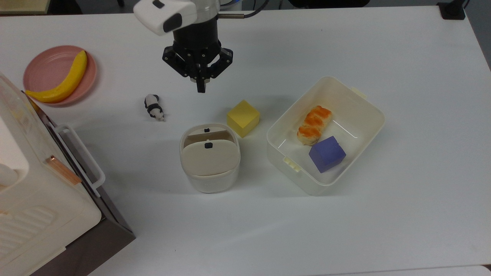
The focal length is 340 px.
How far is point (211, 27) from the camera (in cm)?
54.5
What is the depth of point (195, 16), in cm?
50.3
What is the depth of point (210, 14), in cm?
51.5
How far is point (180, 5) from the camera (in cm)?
48.0
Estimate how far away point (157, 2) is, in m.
0.49
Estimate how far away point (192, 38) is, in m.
0.54
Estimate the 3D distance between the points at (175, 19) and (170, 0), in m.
0.03
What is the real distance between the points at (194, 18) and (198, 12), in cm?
1.1
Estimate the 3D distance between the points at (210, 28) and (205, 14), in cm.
3.6
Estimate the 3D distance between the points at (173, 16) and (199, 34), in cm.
6.4
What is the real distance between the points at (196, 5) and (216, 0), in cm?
3.5
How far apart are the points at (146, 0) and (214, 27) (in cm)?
11.0
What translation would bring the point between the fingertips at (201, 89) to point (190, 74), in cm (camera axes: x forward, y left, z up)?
-4.0, 1.7, 2.3
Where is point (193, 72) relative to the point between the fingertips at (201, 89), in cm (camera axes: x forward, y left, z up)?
-5.1, 0.8, 2.3
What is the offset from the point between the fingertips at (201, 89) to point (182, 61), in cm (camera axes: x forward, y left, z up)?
-4.7, 3.1, 4.6
